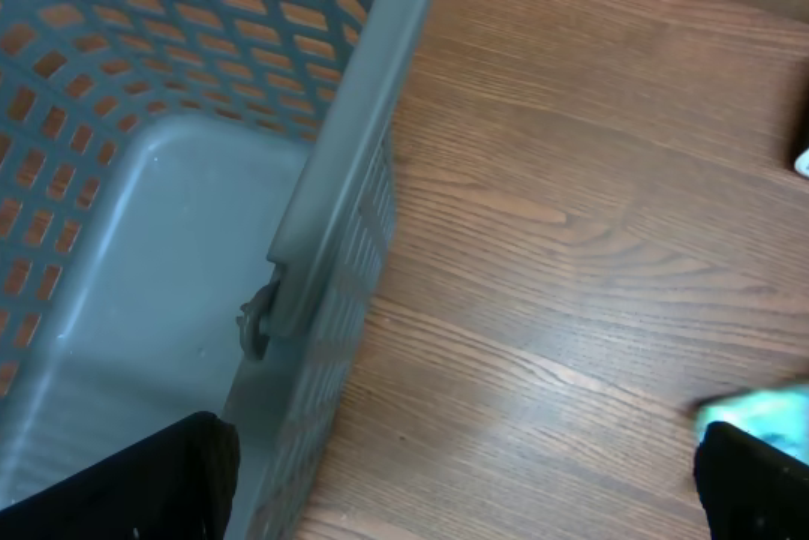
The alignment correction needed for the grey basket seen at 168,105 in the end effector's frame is 9 in to the left and 1 in up.
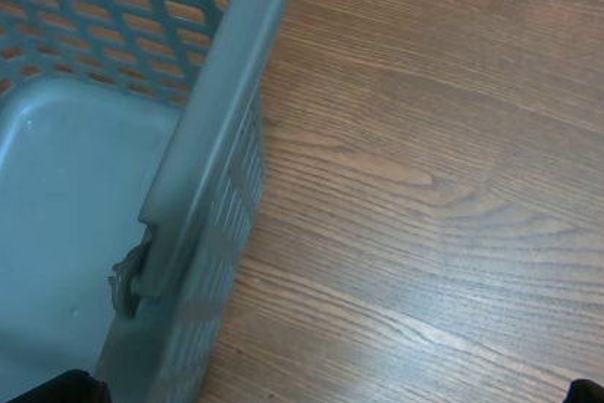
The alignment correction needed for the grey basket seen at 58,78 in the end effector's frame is 9 in to the left and 1 in up.
